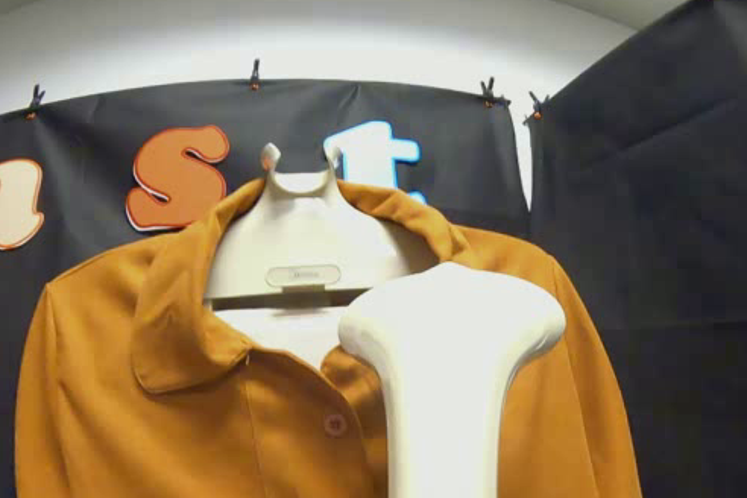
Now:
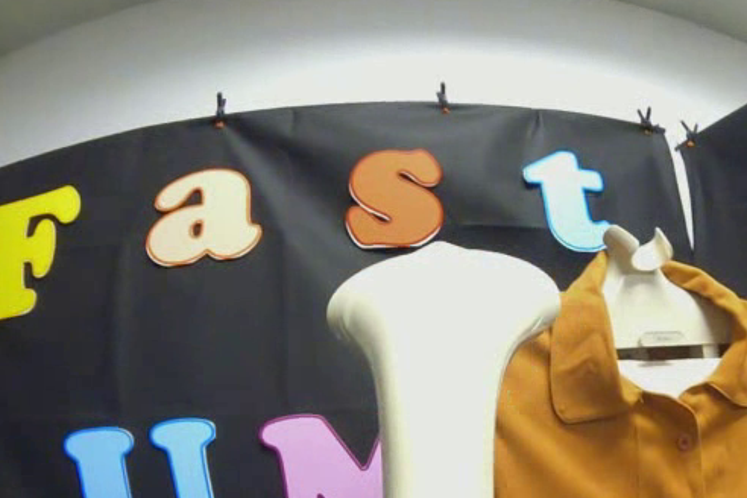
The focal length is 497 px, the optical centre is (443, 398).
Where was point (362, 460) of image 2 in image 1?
hidden
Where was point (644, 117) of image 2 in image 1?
[486, 89]
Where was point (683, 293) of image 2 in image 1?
[371, 222]
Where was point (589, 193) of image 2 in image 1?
[401, 163]
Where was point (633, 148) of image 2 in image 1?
[468, 119]
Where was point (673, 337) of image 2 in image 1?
[321, 273]
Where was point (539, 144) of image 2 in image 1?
[353, 117]
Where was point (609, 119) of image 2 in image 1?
[443, 90]
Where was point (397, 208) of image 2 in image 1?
[177, 187]
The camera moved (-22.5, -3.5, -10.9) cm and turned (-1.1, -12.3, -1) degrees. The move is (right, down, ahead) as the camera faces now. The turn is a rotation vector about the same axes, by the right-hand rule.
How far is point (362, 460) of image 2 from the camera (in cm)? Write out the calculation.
Same point in image 1: hidden, so can't triangulate
Estimated depth: about 91.8 cm
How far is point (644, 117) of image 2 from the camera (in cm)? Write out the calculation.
Same point in image 1: (486, 89)
Lens distortion: too large to triangulate
Estimated depth: about 112.8 cm
